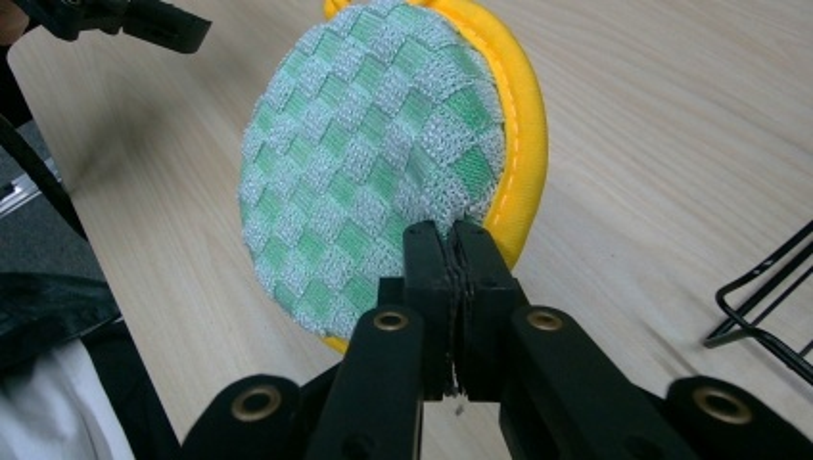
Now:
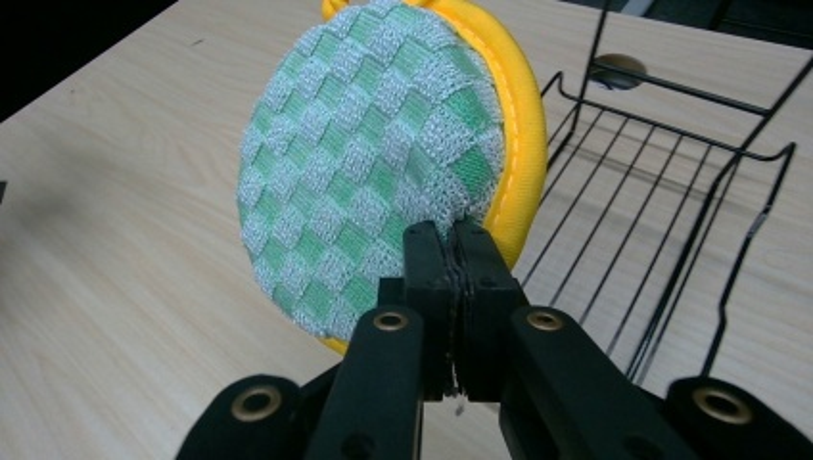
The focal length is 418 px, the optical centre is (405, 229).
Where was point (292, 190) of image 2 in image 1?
moved
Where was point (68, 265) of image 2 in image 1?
[236, 137]
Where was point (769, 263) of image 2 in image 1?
out of view
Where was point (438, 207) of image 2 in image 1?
moved
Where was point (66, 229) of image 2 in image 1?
[235, 93]
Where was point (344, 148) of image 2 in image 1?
moved
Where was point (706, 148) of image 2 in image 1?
out of view
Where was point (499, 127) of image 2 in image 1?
moved
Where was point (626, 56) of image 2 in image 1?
out of view
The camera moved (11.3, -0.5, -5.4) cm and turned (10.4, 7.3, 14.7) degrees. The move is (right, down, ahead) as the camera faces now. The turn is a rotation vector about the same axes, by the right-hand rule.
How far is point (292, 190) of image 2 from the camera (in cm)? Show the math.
In image 1: it moved, so can't triangulate
Depth by eye ≈ 15.2 cm
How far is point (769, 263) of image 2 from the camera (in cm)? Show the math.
In image 1: out of view, so can't triangulate
Depth by eye ≈ 25.3 cm
